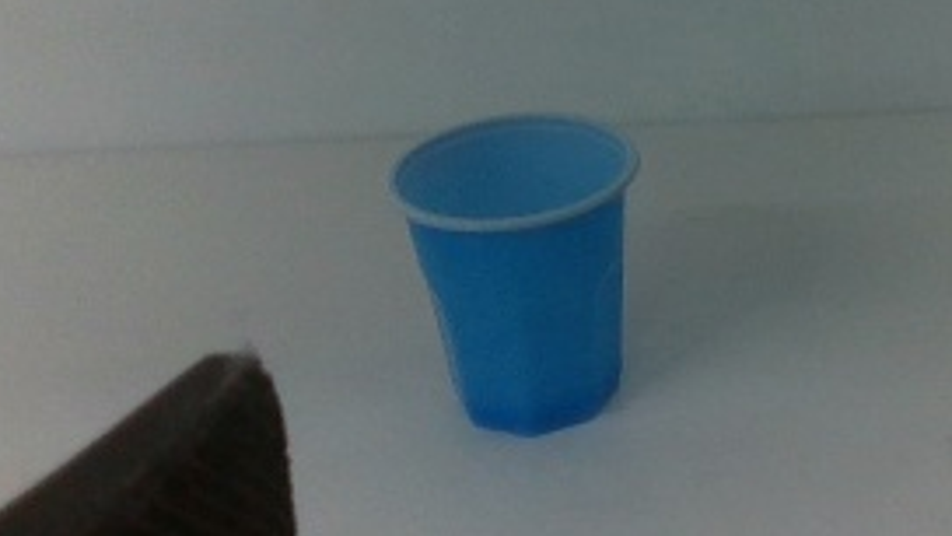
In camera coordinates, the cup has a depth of 47.2 centimetres.
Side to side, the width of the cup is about 5.4 centimetres.
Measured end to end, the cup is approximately 9.2 centimetres.
